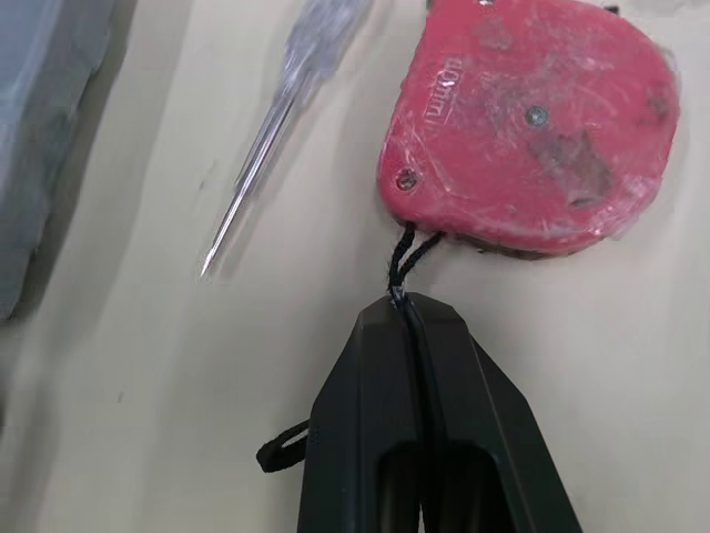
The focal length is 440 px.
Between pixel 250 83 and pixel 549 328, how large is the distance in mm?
95

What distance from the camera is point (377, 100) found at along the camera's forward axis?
0.11m

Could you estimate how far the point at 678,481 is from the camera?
0.09m

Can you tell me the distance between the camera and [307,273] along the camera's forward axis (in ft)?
0.34

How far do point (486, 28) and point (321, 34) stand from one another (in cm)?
4.3

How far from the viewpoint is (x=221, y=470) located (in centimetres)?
9.7

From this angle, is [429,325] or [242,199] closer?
[429,325]

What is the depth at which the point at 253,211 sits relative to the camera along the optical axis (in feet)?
0.35

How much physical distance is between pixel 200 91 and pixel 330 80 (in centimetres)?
3.5

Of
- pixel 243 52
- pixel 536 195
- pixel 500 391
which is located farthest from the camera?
pixel 243 52

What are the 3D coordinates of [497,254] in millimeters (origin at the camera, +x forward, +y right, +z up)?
(100, 32, 2)

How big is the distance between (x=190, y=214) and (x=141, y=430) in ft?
0.17

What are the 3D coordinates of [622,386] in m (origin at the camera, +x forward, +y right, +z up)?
(0.091, 0.056, -0.026)

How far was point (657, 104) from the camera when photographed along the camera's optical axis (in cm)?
9.1

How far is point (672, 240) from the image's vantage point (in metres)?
0.10

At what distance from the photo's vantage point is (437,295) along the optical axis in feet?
0.33

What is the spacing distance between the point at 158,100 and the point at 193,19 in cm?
2.6

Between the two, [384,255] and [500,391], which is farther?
[384,255]

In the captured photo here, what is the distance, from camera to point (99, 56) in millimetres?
124

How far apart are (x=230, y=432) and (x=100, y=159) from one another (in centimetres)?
7.9

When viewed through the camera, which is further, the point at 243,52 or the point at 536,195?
the point at 243,52

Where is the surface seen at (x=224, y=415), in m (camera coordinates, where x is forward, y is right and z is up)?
(0.099, -0.030, -0.034)

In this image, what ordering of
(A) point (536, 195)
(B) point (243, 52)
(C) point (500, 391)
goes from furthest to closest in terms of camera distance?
1. (B) point (243, 52)
2. (A) point (536, 195)
3. (C) point (500, 391)
